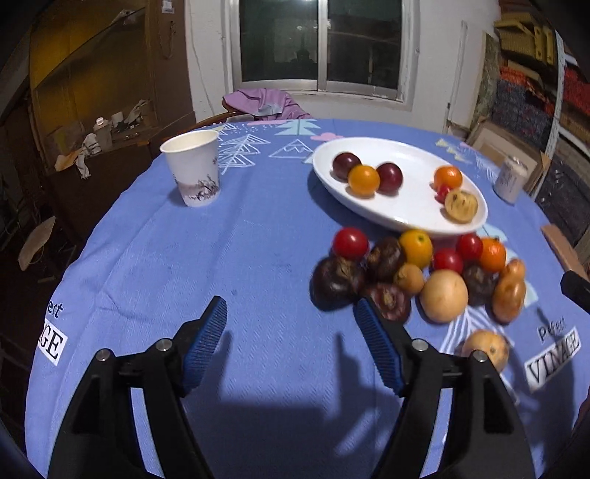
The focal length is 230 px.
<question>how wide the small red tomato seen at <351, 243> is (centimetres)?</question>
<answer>About 3 centimetres</answer>
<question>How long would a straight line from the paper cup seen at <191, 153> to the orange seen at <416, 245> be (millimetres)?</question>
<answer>About 238 millimetres</answer>
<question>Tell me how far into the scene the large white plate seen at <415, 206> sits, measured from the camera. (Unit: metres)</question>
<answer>About 0.25 metres</answer>
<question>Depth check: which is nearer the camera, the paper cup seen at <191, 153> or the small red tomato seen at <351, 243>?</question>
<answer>The small red tomato</answer>
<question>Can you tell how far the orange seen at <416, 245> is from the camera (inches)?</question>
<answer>About 7 inches</answer>
